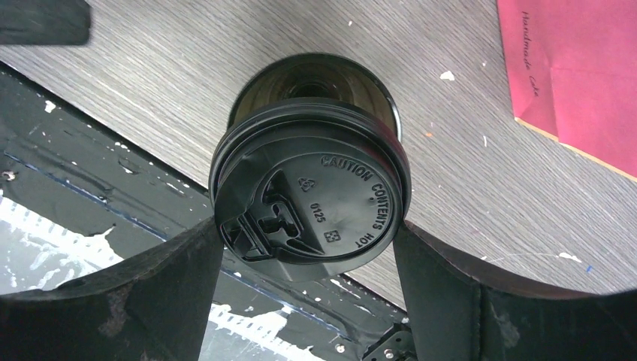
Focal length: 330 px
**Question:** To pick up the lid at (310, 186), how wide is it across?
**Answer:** I'd say 3.1 inches.

